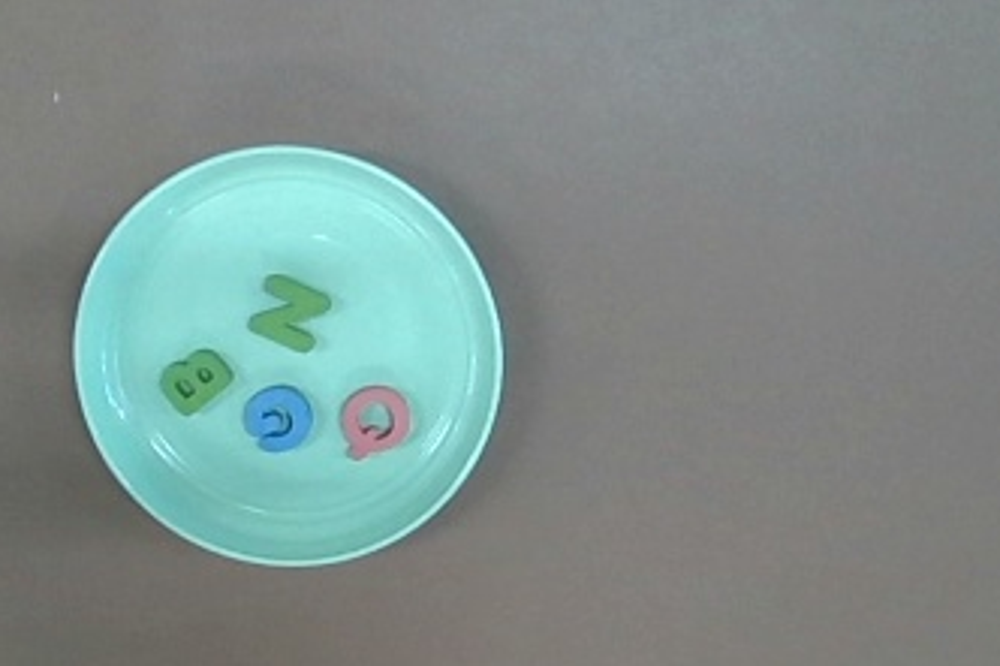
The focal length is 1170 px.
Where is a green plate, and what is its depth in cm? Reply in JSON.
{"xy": [287, 354], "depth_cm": 56.1}
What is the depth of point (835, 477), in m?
0.579
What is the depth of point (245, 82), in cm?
53.2
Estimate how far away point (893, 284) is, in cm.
55.4
